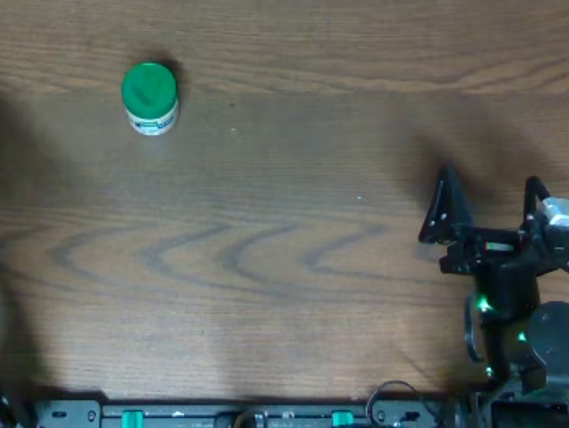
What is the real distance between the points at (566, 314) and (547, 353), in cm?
3.8
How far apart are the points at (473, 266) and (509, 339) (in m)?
0.096
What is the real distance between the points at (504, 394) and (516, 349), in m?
0.052
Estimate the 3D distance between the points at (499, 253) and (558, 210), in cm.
9.7
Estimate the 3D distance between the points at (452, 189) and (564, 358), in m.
0.187
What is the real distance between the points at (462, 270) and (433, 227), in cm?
5.2
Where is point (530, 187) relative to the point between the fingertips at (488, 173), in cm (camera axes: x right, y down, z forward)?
4.6, 1.5, 0.7
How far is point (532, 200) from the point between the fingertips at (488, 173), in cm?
5.6
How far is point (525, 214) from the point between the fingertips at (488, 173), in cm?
6.1
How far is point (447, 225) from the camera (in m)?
0.694
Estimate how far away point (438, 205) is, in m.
0.742
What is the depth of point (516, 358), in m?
0.627
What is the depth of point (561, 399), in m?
0.635
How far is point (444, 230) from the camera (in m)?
0.698
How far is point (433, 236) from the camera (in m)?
0.716
